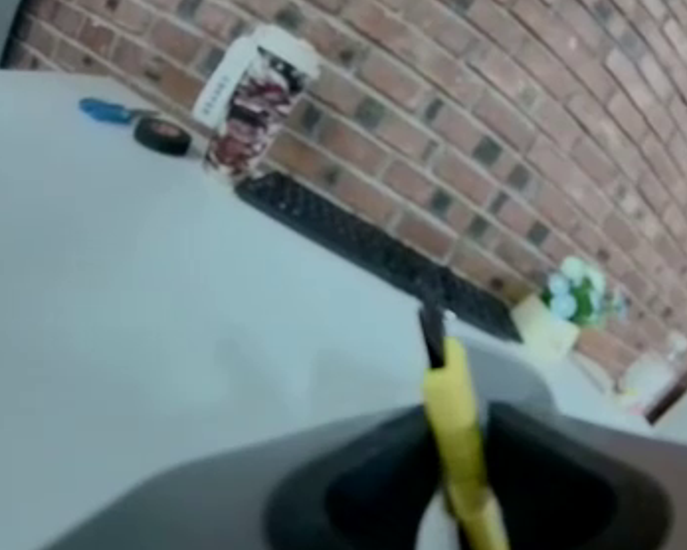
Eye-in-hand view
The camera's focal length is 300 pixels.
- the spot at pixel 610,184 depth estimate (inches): 15.2
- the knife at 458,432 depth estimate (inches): 3.4
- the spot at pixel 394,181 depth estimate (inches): 18.0
